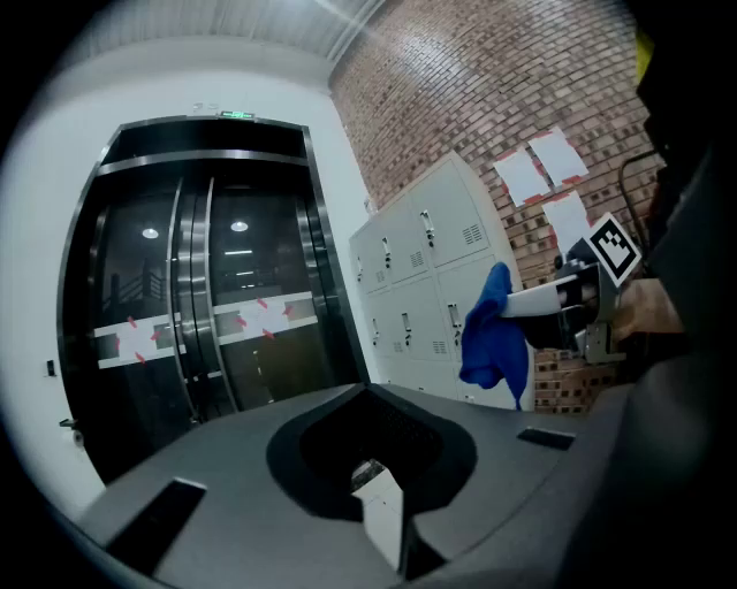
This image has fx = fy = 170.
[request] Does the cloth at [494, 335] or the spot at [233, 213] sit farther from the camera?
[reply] The spot at [233, 213] is the more distant one.
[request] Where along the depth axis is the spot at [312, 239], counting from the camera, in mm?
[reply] Roughly 1372 mm.
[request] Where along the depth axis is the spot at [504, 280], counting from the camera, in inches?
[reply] About 6.9 in from the camera.
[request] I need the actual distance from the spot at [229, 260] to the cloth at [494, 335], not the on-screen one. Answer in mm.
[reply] Roughly 1381 mm in a straight line.
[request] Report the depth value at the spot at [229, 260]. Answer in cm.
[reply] Estimated at 98.1 cm.
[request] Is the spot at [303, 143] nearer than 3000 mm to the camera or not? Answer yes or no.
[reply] yes
